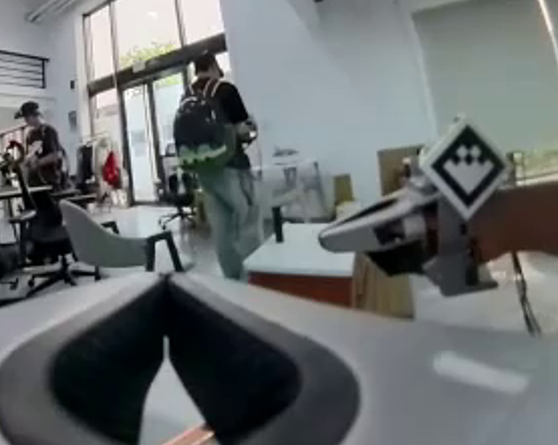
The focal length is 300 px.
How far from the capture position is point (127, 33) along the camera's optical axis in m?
4.59

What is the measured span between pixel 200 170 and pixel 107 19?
557.7cm

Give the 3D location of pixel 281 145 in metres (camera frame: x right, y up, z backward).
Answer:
(0.055, 1.020, -4.184)

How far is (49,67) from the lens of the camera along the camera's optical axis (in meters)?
4.90

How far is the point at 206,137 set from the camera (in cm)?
160.4

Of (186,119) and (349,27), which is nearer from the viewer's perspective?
(186,119)

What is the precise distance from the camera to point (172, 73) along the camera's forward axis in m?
4.58

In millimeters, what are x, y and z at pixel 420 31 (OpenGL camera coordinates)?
(1934, 2181, -3444)

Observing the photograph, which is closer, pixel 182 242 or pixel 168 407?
pixel 168 407

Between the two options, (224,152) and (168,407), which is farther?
(224,152)

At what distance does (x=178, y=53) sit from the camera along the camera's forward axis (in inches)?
172.71

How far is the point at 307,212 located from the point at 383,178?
1.05m

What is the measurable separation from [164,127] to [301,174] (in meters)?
2.75

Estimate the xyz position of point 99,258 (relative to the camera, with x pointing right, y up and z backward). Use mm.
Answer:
(-691, -183, -1108)

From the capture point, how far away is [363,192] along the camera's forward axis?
412.2cm

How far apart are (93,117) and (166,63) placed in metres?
2.19

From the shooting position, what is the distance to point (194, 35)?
4272mm

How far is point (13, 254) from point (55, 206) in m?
0.77

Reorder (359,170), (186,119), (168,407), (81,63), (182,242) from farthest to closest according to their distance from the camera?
(81,63) → (359,170) → (182,242) → (186,119) → (168,407)

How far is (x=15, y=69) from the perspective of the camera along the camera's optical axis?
417.2cm

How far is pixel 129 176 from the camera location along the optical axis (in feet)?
17.67

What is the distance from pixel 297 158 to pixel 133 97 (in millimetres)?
3812

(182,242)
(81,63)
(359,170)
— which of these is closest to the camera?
(182,242)
